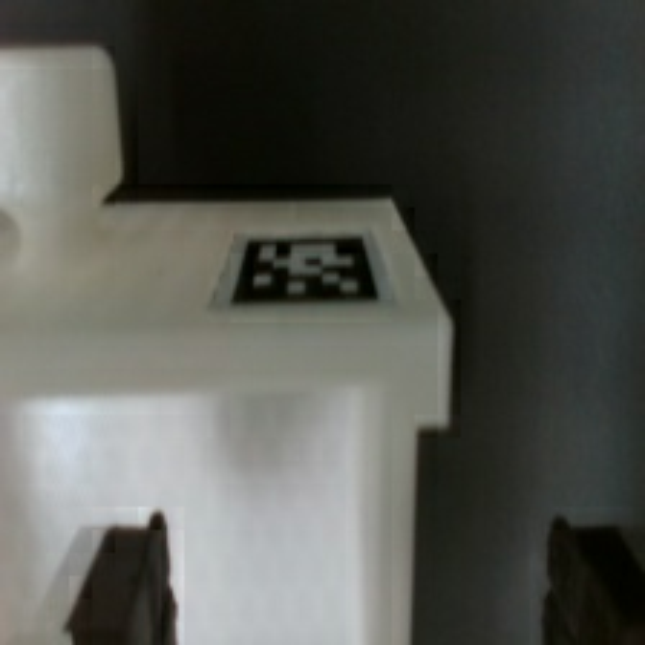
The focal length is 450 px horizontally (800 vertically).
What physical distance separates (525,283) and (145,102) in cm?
8.2

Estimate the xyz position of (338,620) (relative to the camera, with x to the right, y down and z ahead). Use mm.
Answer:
(3, 42, 113)

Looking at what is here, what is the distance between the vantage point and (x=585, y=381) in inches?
4.12

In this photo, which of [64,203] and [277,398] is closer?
[64,203]

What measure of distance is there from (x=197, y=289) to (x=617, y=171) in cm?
8.7

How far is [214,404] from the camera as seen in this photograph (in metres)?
0.101

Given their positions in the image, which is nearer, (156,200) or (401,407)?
(401,407)

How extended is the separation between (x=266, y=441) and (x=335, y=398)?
0.055 ft

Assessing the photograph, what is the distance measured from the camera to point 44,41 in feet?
0.288

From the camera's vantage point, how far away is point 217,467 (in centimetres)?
10.4

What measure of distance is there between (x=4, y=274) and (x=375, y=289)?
0.052m

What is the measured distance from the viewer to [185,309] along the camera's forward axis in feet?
0.186

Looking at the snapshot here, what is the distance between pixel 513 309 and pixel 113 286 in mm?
81

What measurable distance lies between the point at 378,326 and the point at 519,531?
76 millimetres

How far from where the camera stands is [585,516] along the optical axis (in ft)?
0.365

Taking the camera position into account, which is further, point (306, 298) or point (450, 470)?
point (450, 470)

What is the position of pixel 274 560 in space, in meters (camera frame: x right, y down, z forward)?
(-0.012, 0.033, 0.109)

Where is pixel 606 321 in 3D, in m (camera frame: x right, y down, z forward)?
(0.062, 0.000, 0.102)

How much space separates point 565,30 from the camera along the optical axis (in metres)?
0.091

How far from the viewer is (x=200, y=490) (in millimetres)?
105

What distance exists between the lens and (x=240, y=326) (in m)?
0.053
